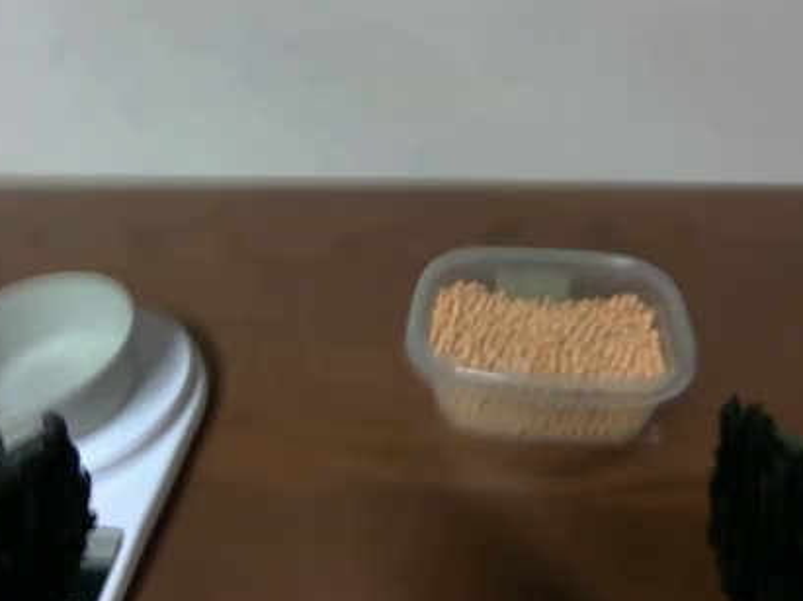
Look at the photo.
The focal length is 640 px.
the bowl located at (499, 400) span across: 15.6 cm
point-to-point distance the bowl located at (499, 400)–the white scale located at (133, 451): 21.1 cm
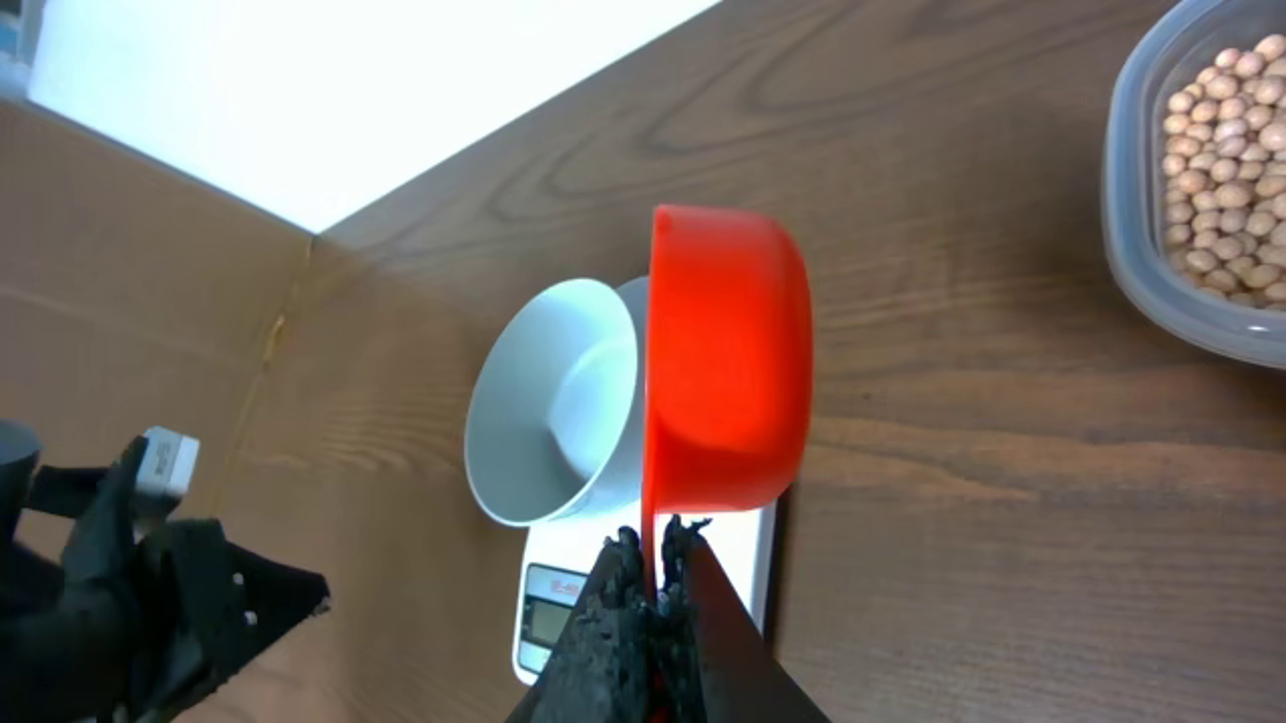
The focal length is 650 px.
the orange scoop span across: 2.4 cm
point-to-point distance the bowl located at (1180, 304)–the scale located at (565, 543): 27.9 cm
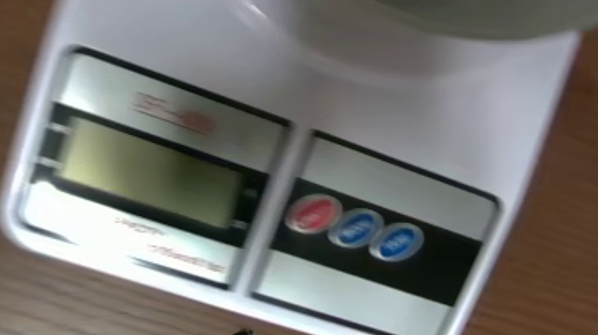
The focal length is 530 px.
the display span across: 1.8 cm
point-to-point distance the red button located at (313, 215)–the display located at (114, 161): 6.2 cm
